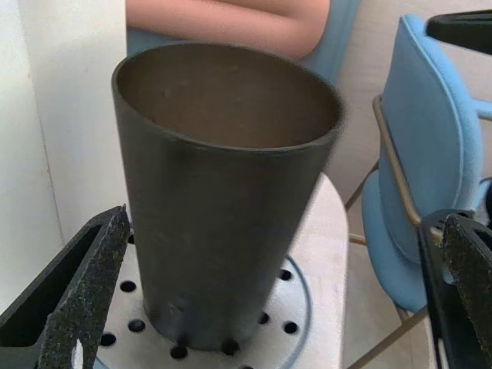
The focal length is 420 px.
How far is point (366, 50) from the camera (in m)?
1.105
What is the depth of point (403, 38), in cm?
80.6
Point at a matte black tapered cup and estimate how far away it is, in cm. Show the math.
Pixel: (229, 115)
Endpoints: (220, 44), (258, 319)
Apparent size = √((258 − 220)² + (319 − 44)²) = 278 px
Actual size ≈ 11.6 cm
Distance from the camera = focal length × actual size ÷ apparent size = 420 × 11.6 ÷ 278 = 17.5 cm
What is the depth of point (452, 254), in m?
0.122
